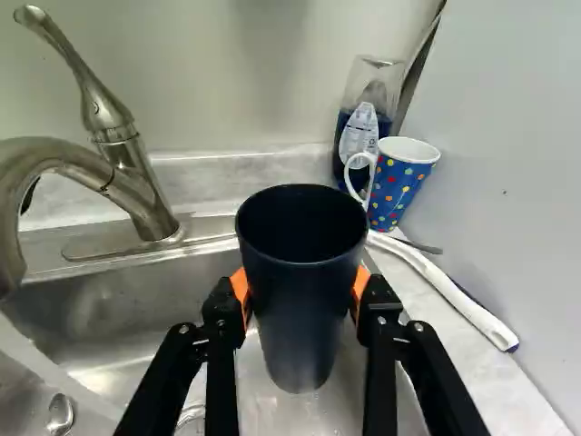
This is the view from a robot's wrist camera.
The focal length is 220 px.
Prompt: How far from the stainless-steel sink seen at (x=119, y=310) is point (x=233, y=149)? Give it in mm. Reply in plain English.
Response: The segment joining point (x=233, y=149) and the stainless-steel sink seen at (x=119, y=310) has a length of 326 millimetres.

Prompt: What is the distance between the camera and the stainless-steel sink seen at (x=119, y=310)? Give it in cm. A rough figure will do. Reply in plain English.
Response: Seen from the camera, the stainless-steel sink seen at (x=119, y=310) lies at a depth of 35 centimetres.

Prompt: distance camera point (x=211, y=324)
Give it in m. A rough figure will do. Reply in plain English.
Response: The distance between the lens and point (x=211, y=324) is 0.12 metres.

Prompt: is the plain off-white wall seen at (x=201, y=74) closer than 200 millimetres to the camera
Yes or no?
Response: no

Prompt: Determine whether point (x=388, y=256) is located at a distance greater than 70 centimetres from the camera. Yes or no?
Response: no

